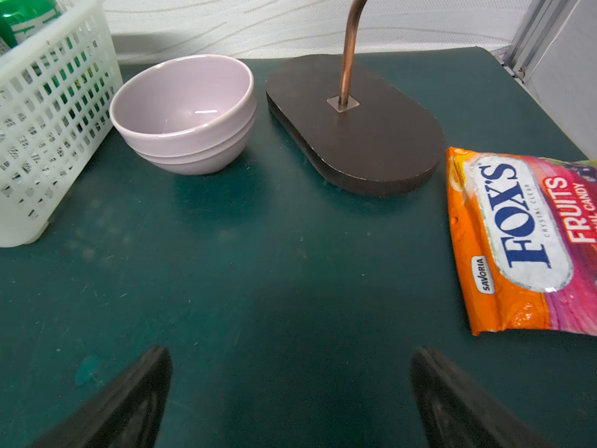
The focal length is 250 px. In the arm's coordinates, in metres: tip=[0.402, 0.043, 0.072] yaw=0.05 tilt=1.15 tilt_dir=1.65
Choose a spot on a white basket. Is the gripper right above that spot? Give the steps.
White basket: pixel (13, 134)
Going straight down, the gripper lands at: (291, 388)
Offset right in the image: about -0.199 m
Offset up in the image: about 0.135 m
Image right, in the arm's axes = (cos(yaw), sin(yaw)) = (cos(0.05), sin(0.05)) = (0.999, 0.050)
Image up, in the arm's axes = (-sin(yaw), cos(yaw)) = (-0.050, 0.999)
Move = offset right * image right + offset up * image up = -0.199 * (0.999, 0.050) + 0.135 * (-0.050, 0.999) = (-0.206, 0.125) m
Goal = tip + move = (0.402, 0.043) + (-0.206, 0.125) = (0.196, 0.168) m
Distance to move = sqrt((-0.206)^2 + 0.125^2) = 0.241 m
Lined up (within 0.02 m)? 0.241 >= 0.02, so no
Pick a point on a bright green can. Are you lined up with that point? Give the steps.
Bright green can: pixel (15, 19)
Going straight down, the gripper lands at: (291, 388)
Offset right in the image: about -0.266 m
Offset up in the image: about 0.271 m
Image right, in the arm's axes = (cos(yaw), sin(yaw)) = (cos(0.05), sin(0.05)) = (0.999, 0.050)
Image up, in the arm's axes = (-sin(yaw), cos(yaw)) = (-0.050, 0.999)
Move = offset right * image right + offset up * image up = -0.266 * (0.999, 0.050) + 0.271 * (-0.050, 0.999) = (-0.279, 0.257) m
Goal = tip + move = (0.402, 0.043) + (-0.279, 0.257) = (0.123, 0.300) m
Distance to move = sqrt((-0.279)^2 + 0.257^2) = 0.379 m
Lined up (within 0.02 m)? 0.379 >= 0.02, so no
